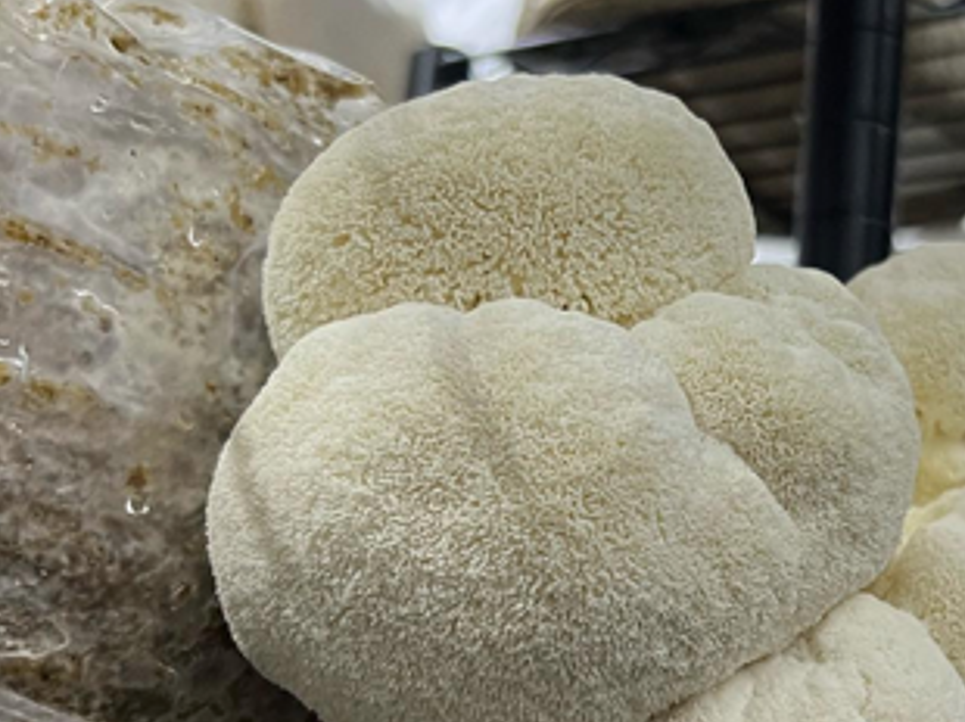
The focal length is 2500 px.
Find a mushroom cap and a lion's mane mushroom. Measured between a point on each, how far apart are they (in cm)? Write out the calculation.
Mushroom cap: pixel (533, 521), depth ~ 43.2 cm
Lion's mane mushroom: pixel (695, 555), depth ~ 44.0 cm
Offset in the image plane ~ 2.9 cm
Depth offset = 44.0 - 43.2 = 0.8 cm
Distance = sqrt(offset in the image plane**2 + depth offset**2) = sqrt(2.9**2 + 0.8**2) = 3.0 cm
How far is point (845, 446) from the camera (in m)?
0.46
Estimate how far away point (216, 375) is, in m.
0.49
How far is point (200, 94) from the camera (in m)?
0.51
